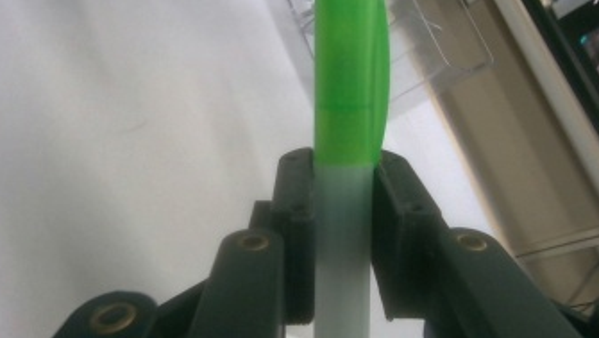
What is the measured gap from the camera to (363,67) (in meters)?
0.081

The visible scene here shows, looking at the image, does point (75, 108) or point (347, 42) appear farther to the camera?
point (75, 108)

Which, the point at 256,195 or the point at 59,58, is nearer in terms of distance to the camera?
the point at 59,58

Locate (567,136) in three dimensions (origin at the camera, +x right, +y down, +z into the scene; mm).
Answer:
(1011, -121, 1435)

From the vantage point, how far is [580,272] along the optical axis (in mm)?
1452

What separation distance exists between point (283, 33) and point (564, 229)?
161.8 centimetres

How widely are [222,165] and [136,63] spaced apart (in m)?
0.061

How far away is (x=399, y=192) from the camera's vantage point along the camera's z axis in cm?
7.8

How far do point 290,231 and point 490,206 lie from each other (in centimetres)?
177.5

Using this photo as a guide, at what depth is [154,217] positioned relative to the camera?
15.4 centimetres

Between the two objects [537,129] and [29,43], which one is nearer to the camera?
[29,43]

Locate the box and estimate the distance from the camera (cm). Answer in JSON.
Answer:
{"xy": [426, 38], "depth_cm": 23.3}

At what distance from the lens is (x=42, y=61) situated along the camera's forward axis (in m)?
0.146

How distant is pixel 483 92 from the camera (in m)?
1.603

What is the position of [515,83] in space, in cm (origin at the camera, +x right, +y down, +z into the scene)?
(86.6, -34.4, 152.2)

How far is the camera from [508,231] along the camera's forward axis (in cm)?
160.6

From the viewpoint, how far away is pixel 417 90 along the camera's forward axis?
0.259m

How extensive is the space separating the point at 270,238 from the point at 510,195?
1.755m
